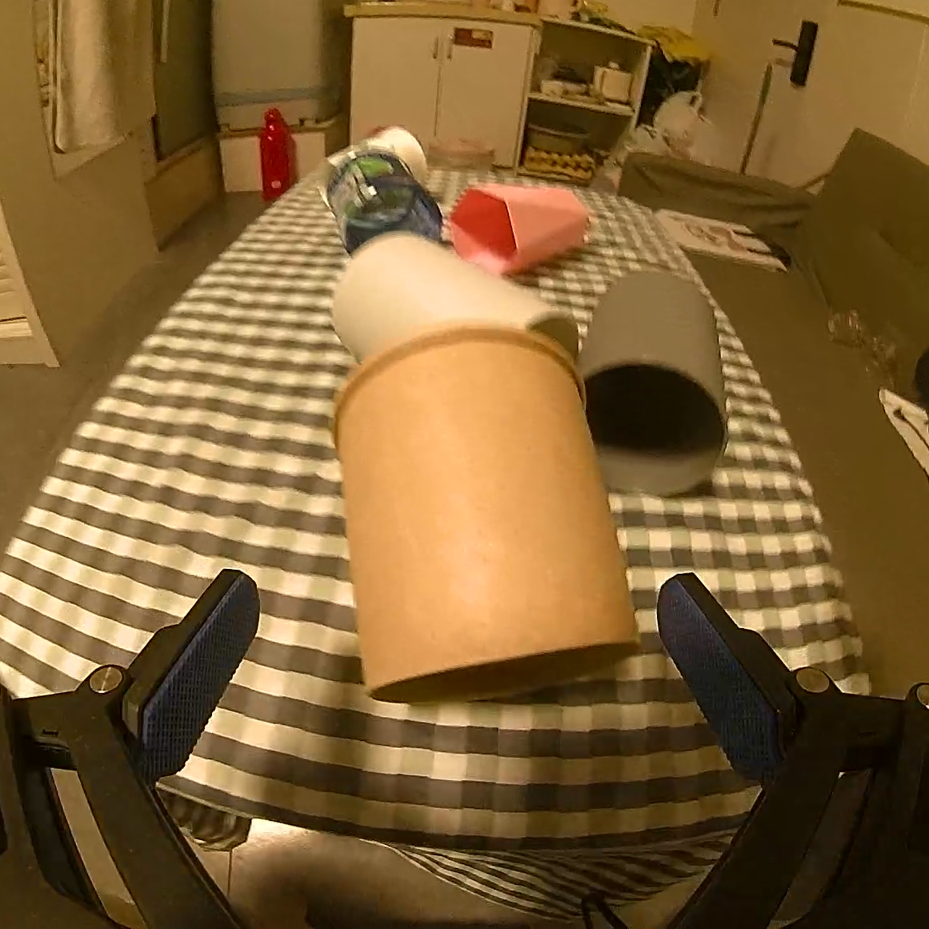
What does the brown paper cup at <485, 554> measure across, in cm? 6.7 cm
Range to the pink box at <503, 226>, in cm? 32.2 cm
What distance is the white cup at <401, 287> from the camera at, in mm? 199 mm
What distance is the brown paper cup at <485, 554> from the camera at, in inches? 4.1 in
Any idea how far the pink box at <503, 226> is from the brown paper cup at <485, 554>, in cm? 28.0 cm
